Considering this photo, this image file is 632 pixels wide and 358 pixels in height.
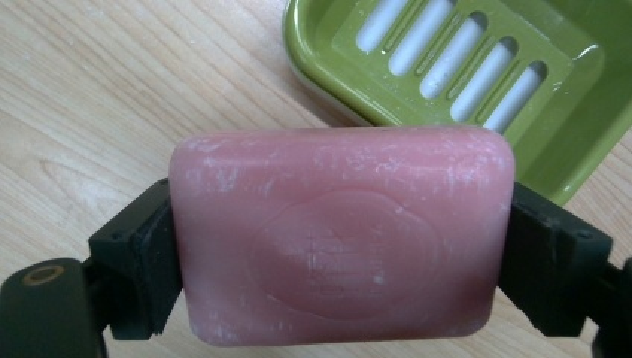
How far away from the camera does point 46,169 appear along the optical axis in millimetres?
152

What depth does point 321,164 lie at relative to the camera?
6.5 centimetres

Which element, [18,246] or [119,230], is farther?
[18,246]

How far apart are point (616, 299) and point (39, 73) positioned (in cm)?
21.1

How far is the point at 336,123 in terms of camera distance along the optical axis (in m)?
0.152

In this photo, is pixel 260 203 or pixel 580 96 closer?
pixel 260 203

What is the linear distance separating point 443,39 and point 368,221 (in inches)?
4.35

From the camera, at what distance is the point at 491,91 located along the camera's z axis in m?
0.144

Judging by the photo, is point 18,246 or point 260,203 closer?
point 260,203

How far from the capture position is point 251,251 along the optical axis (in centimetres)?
7.0

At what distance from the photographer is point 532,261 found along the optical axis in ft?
0.230

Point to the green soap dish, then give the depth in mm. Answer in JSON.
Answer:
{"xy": [477, 73], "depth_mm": 144}

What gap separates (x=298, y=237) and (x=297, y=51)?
2.67 inches

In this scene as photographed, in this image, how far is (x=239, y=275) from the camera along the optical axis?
0.072 meters

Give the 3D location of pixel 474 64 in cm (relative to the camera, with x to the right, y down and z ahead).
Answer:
(7.1, -5.1, 14.2)

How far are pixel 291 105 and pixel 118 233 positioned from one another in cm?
10.2

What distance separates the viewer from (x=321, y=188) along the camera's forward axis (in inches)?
2.60

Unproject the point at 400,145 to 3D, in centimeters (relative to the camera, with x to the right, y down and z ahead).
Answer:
(1.7, -0.7, 6.6)
